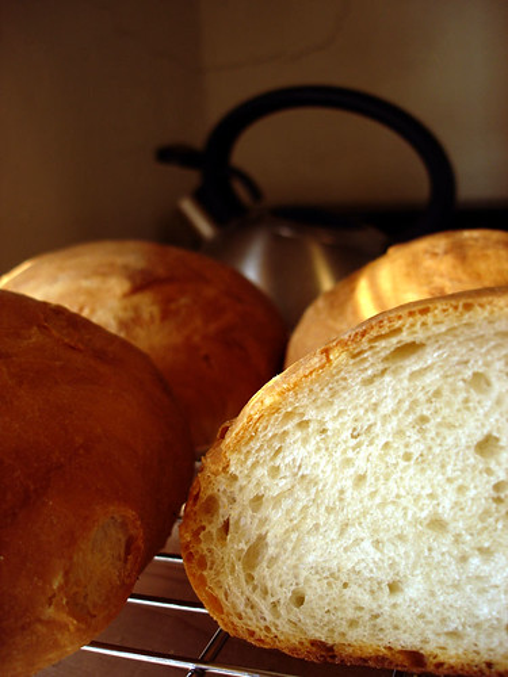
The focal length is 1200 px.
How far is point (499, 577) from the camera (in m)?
0.532
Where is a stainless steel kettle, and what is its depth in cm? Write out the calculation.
Pixel: (282, 234)
Edges: (190, 221), (453, 175)
Apparent size = sqrt((453 - 190)**2 + (221 - 175)**2) = 267 px
Physical size ~ 19.3 cm
Distance = focal length * physical size / apparent size = 1200 * 19.3 / 267 = 86.7 cm
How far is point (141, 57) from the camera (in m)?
1.065
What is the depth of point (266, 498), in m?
0.545
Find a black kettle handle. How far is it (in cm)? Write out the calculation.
Pixel: (325, 99)
Edges: (206, 142), (445, 153)
Apparent size = sqrt((445 - 206)**2 + (153 - 142)**2) = 239 px
Physical size ~ 16.9 cm
Distance = focal length * physical size / apparent size = 1200 * 16.9 / 239 = 84.9 cm
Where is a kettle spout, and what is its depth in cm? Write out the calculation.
Pixel: (198, 218)
Edges: (182, 198), (213, 238)
Apparent size = sqrt((213 - 182)**2 + (238 - 198)**2) = 51 px
Physical size ~ 4.2 cm
Distance = focal length * physical size / apparent size = 1200 * 4.2 / 51 = 98.8 cm
